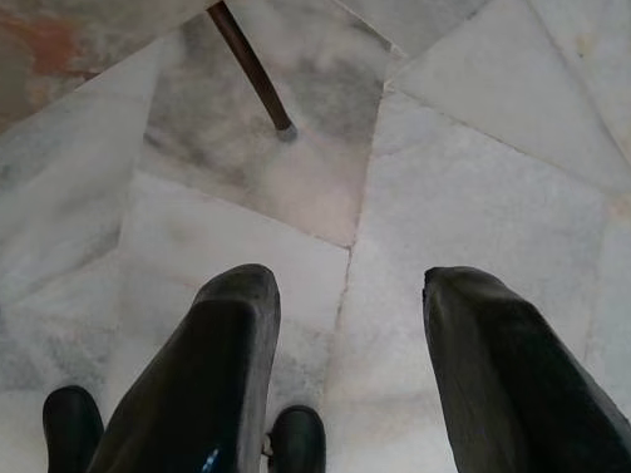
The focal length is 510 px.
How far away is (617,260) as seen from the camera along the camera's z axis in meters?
0.667

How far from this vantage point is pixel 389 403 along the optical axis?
0.641 metres

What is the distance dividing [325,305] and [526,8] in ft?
1.658

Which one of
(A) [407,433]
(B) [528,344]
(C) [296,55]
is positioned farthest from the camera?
(C) [296,55]

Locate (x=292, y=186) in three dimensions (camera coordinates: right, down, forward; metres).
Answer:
(-0.031, -0.067, 0.685)

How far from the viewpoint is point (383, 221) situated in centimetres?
67.6

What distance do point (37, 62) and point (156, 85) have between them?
0.324m

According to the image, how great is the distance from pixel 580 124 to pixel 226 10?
491 millimetres

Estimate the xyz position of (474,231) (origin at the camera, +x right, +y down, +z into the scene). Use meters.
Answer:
(0.213, -0.006, 0.673)

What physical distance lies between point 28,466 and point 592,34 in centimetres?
95.7

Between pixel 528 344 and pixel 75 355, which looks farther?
pixel 75 355

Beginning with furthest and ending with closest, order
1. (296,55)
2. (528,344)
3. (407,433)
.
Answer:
(296,55), (407,433), (528,344)

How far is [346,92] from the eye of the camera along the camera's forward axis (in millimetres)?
700

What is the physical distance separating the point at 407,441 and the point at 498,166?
1.258ft

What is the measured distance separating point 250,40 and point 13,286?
0.465m

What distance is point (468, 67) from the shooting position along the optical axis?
0.702m

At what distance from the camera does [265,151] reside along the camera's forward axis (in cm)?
69.2

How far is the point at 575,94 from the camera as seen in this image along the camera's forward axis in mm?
696

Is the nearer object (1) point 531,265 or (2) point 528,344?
(2) point 528,344

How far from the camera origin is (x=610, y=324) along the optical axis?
2.154 feet

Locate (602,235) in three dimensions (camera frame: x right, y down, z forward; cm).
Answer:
(38.7, -0.2, 67.1)

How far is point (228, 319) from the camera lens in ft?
0.232

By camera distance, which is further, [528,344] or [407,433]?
[407,433]
